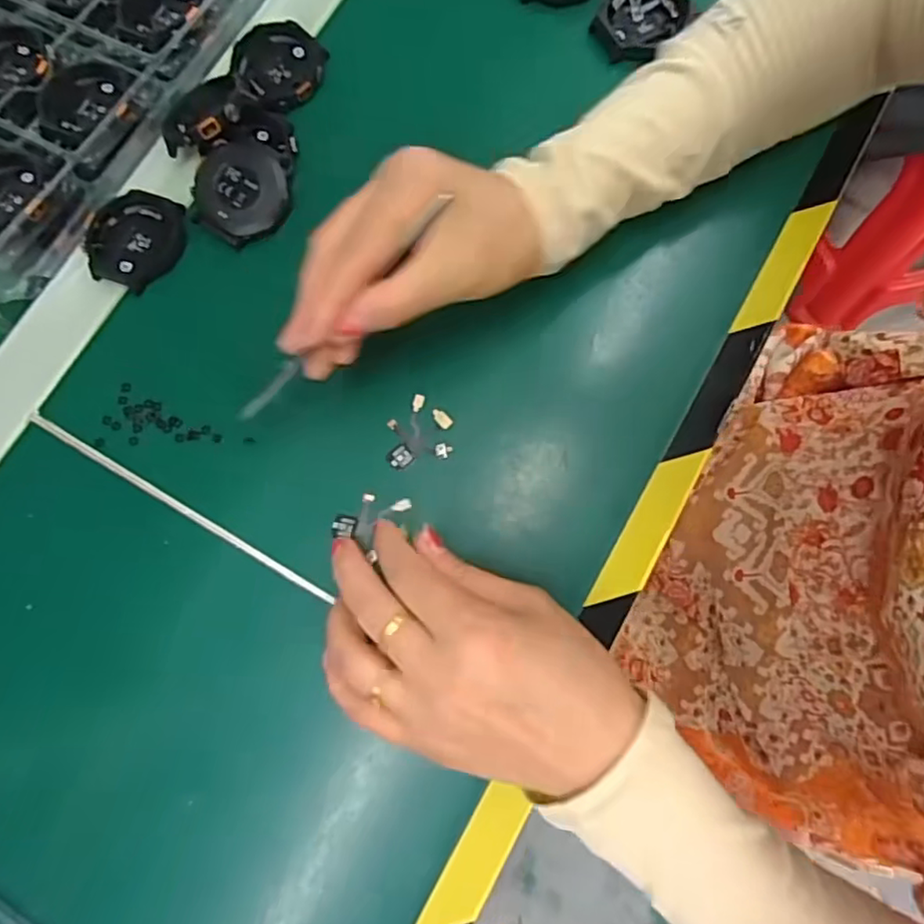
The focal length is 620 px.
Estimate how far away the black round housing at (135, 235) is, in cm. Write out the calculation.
Endpoints: (82, 243), (187, 243)
Real size ≈ 5.6 cm
Size in pixels = 187 - 82 = 105 px
Distance from the camera = focal length · real size / size in pixels = 620 · 5.6 / 105 = 33.1 cm
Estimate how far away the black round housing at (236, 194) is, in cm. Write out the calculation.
Endpoints: (240, 141), (240, 248)
Real size ≈ 5.6 cm
Size in pixels = 248 - 141 = 107 px
Distance from the camera = focal length · real size / size in pixels = 620 · 5.6 / 107 = 32.4 cm
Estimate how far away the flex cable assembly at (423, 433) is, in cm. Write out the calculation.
Endpoints: (413, 395), (412, 463)
Real size ≈ 3.3 cm
Size in pixels = √((413 - 412)² + (463 - 395)²) = 68 px
Distance from the camera = focal length · real size / size in pixels = 620 · 3.3 / 68 = 30.1 cm
